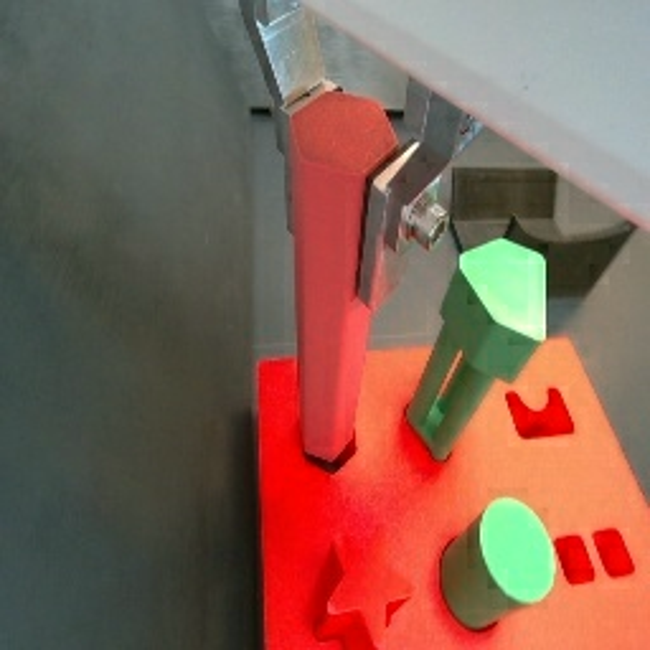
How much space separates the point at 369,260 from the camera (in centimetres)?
12.8

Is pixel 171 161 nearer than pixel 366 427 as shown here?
No

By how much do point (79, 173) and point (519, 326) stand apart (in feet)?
0.770

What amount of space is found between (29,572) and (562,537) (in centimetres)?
25.8

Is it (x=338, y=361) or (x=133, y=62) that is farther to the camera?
(x=133, y=62)

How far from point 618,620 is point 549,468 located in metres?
0.063

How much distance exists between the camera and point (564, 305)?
1.238 feet

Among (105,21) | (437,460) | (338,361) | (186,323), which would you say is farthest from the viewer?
(105,21)

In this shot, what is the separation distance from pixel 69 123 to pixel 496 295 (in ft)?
0.793

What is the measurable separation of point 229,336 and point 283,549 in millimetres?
127

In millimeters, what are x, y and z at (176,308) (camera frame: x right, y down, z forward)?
(-91, -9, 255)

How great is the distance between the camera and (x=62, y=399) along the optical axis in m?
0.175

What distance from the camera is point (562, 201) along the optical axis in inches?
17.89

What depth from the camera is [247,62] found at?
0.455m

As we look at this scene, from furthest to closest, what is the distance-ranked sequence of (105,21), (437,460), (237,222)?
(237,222)
(105,21)
(437,460)

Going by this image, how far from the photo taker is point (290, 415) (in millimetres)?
243

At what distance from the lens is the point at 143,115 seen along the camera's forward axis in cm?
29.0

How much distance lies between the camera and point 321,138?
11.1 cm

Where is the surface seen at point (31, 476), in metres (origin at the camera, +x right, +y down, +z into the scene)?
(-0.113, 0.044, 0.155)

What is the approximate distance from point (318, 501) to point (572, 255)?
0.917ft

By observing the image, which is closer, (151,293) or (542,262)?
(542,262)

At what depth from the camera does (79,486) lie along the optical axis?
6.66 inches

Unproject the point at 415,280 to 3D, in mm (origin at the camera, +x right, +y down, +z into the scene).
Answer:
(92, -33, 373)
